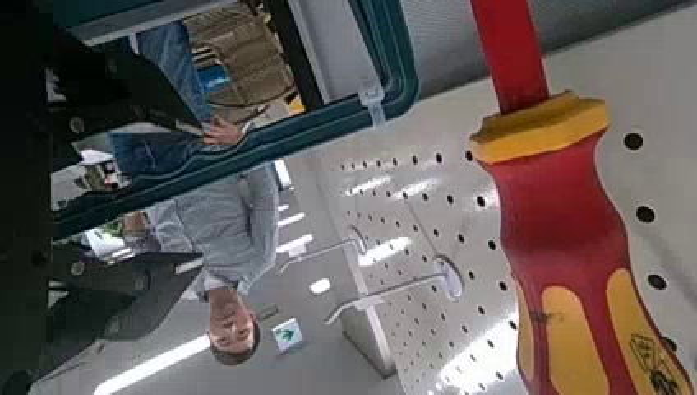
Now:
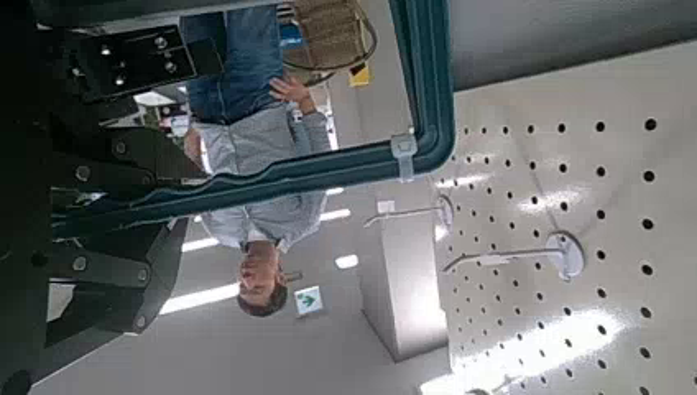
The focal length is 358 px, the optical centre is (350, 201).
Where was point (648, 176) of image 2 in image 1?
[480, 202]
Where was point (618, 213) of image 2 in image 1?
[471, 236]
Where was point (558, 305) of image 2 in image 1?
[457, 324]
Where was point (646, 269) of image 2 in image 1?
[502, 285]
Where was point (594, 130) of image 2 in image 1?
[435, 163]
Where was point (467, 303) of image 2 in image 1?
[398, 328]
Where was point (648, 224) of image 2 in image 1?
[492, 245]
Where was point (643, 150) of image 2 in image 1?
[474, 177]
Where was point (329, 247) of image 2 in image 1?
[301, 275]
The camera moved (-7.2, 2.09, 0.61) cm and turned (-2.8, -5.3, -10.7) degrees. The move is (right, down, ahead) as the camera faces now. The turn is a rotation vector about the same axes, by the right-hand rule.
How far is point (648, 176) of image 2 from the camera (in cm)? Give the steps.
Match in image 1: (480, 202)
Lens distortion: small
Corrected for the turn = (480, 202) rotated by (2.8, 5.3, 10.7) degrees = (518, 213)
Parallax in x = 518 - 648 = -130 px
Pixels from centre = 518 - 350 = 168 px
Depth = (focal length * move right - pixels from centre * move ahead) / parallax = (358 * (-7.2) - 168 * 0.61) / (-130) = (-2577.6 - 102.48) / (-130) = -2680.08 / (-130) = 20.6 cm
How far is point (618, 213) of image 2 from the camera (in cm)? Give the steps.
Match in image 1: (471, 236)
Lens distortion: small
Corrected for the turn = (471, 236) rotated by (2.8, 5.3, 10.7) degrees = (501, 245)
Parallax in x = 501 - 618 = -117 px
Pixels from centre = 501 - 350 = 151 px
Depth = (focal length * move right - pixels from centre * move ahead) / parallax = (358 * (-7.2) - 151 * 0.61) / (-117) = (-2577.6 - 92.11) / (-117) = -2669.71 / (-117) = 22.8 cm
